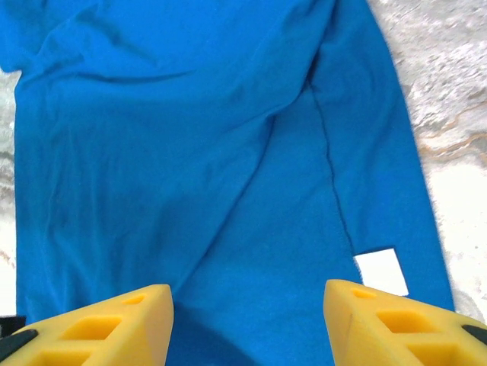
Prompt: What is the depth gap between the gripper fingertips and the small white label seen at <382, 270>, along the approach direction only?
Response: Something like 0.089 metres.

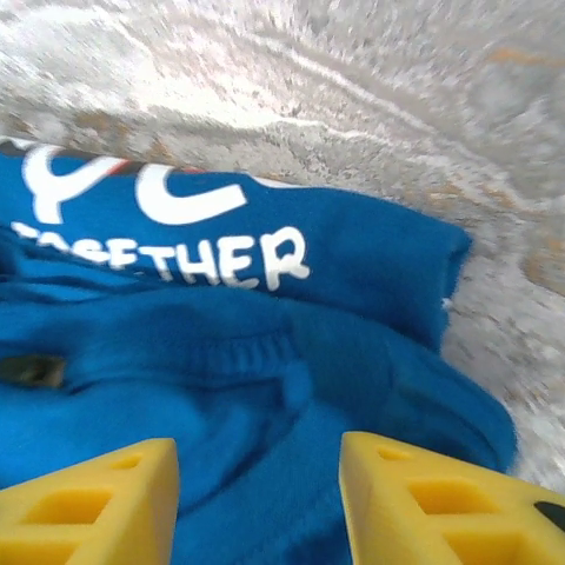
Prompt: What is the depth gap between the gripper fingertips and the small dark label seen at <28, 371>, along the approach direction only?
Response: Something like 0.034 metres.

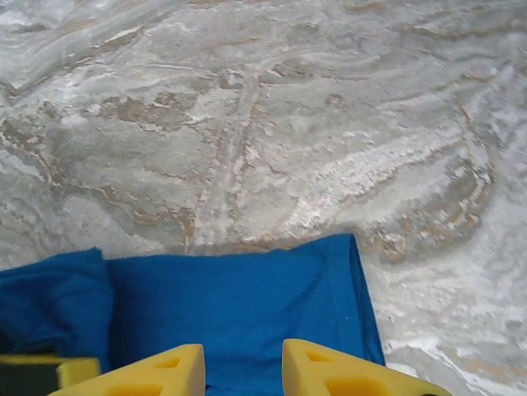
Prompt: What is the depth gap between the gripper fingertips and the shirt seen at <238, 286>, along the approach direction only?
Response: Something like 0.187 metres.

